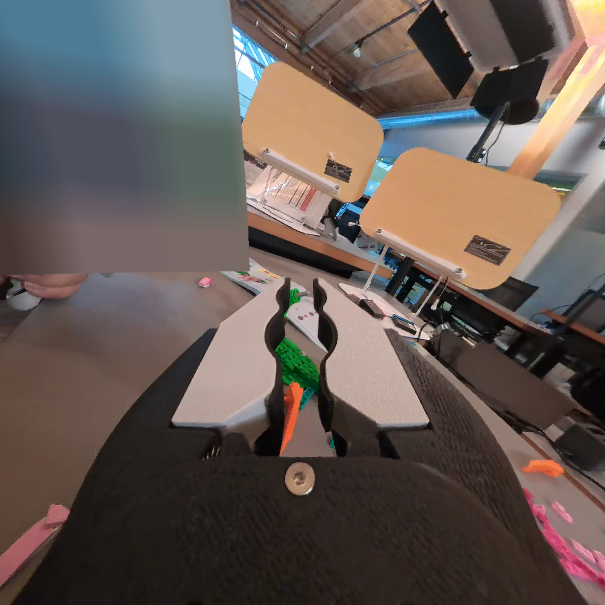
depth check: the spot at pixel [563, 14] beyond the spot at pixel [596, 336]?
no
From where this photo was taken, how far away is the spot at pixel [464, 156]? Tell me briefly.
Approximately 4.073 m.
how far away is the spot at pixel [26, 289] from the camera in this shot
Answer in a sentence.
Its depth is about 0.198 m.
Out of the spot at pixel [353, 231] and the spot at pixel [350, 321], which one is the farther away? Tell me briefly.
the spot at pixel [353, 231]
